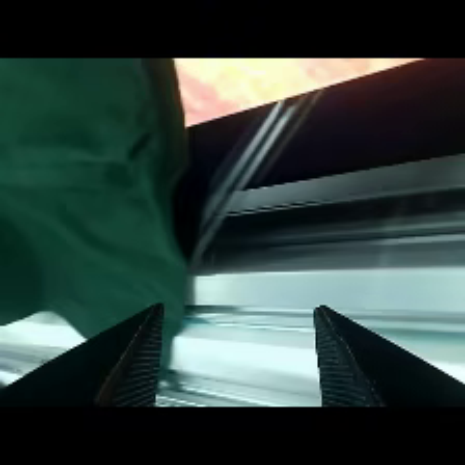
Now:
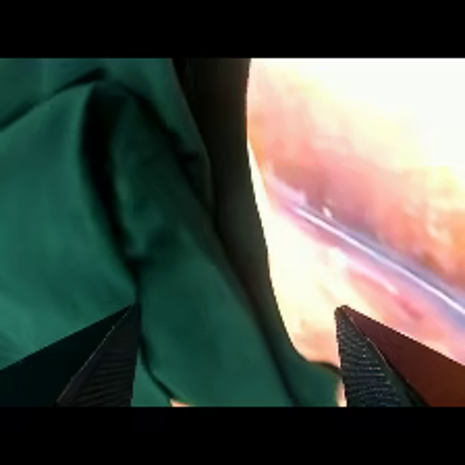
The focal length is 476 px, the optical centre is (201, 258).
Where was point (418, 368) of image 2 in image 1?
on the gripper
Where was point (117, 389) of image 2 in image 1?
moved
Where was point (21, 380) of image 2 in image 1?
on the gripper
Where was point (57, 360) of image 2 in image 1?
on the gripper
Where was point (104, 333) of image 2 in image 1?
on the gripper
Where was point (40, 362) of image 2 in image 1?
on the gripper
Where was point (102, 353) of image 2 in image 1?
on the gripper
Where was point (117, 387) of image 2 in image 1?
moved
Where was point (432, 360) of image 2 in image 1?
on the gripper
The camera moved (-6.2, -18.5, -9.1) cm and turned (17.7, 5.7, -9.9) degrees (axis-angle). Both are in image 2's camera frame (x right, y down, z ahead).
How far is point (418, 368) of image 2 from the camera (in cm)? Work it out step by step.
In image 1: it moves with the camera, so can't triangulate
Depth by eye ≈ 12.2 cm
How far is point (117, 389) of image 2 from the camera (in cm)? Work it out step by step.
In image 1: it moved, so can't triangulate
Depth by eye ≈ 14.1 cm
